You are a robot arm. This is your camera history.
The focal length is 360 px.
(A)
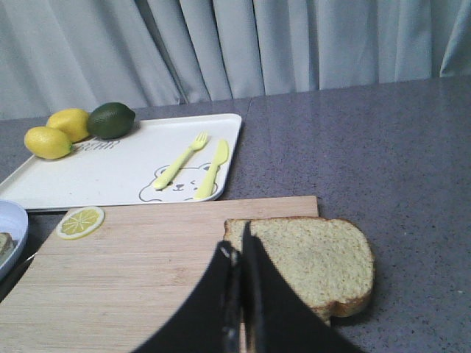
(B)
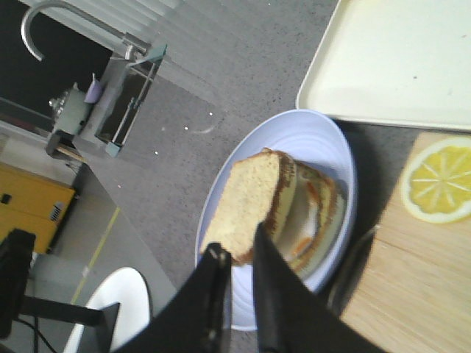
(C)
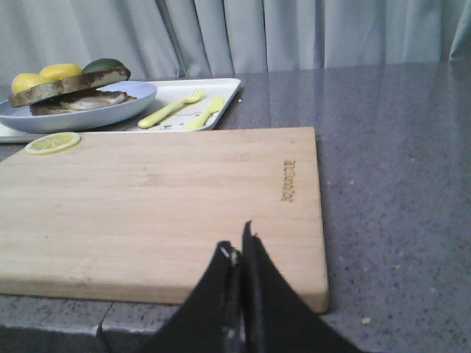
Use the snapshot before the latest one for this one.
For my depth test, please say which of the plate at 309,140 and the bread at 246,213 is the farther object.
plate
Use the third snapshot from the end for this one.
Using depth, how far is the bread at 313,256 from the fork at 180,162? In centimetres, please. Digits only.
29.1
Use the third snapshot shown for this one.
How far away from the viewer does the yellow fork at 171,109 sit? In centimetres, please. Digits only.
52.7
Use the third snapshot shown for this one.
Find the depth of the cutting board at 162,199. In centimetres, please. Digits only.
28.7
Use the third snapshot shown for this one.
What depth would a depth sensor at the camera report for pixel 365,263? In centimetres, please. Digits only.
22.4
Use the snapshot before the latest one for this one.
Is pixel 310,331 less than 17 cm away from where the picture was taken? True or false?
True.
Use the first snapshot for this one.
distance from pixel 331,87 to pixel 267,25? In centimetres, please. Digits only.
18.0
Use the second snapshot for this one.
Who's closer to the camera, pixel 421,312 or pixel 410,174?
pixel 421,312
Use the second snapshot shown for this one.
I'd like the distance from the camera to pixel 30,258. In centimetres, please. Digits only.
36.6
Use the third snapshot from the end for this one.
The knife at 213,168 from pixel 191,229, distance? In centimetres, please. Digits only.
14.2
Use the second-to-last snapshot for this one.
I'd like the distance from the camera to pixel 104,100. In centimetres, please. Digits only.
166.4
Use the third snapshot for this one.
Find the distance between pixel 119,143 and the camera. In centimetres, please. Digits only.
40.9
